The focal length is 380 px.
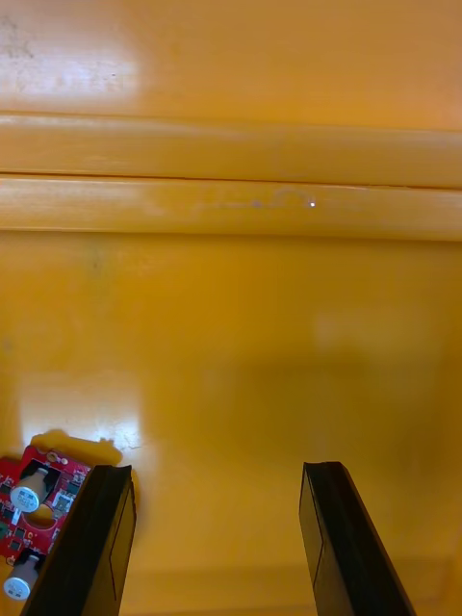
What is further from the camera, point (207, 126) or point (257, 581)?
point (257, 581)

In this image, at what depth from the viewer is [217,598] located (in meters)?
0.26

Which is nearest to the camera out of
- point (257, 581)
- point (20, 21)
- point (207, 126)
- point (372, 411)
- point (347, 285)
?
point (207, 126)

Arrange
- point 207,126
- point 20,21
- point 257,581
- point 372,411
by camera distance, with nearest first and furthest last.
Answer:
point 207,126 → point 20,21 → point 372,411 → point 257,581

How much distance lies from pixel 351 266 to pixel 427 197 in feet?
0.24

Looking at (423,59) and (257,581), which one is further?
(257,581)

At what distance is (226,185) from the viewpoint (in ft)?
0.34

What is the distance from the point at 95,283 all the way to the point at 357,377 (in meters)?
0.14

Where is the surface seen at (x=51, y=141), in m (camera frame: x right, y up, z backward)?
(-0.045, 0.041, -0.099)

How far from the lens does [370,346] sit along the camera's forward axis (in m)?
0.20

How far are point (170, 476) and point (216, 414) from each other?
0.05m

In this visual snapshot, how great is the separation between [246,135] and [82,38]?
0.09m

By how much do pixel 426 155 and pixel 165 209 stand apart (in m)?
0.07

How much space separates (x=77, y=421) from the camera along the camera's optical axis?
20.1 centimetres

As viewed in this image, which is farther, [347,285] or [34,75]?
[347,285]

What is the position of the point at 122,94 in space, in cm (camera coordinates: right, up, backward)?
(-4.0, 8.3, -15.3)

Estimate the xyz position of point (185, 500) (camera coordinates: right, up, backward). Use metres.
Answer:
(-0.022, -0.120, -0.224)

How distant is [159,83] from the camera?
152 millimetres

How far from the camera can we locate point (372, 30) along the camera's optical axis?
150 millimetres

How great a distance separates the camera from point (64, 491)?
0.20m

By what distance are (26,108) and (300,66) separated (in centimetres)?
11.3

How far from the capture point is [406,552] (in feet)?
0.82

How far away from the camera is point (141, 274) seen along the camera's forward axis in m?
0.18
